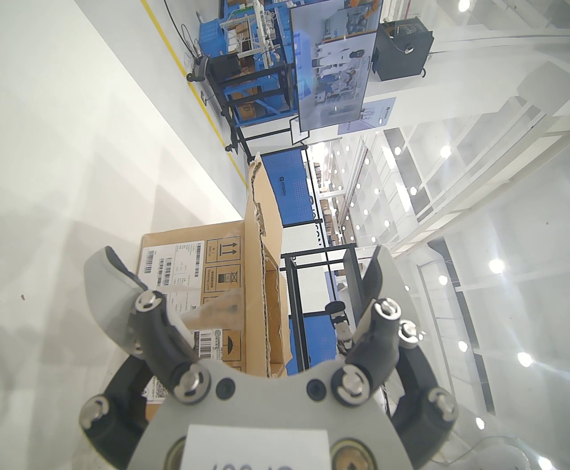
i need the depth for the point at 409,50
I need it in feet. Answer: 8.6
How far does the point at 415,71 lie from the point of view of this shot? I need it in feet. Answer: 9.4
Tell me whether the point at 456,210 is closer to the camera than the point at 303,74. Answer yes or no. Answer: No
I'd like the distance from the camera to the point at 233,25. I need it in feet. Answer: 8.8
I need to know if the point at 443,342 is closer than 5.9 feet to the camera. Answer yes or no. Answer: No
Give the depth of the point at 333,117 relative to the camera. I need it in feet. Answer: 9.2
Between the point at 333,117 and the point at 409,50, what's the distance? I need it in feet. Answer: 4.4
